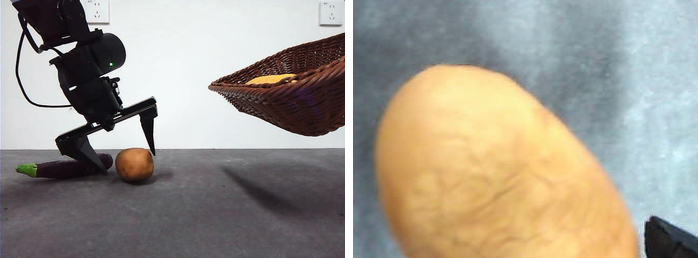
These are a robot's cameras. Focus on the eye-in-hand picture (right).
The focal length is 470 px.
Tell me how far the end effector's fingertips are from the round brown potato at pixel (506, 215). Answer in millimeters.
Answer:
Looks like 26 mm.
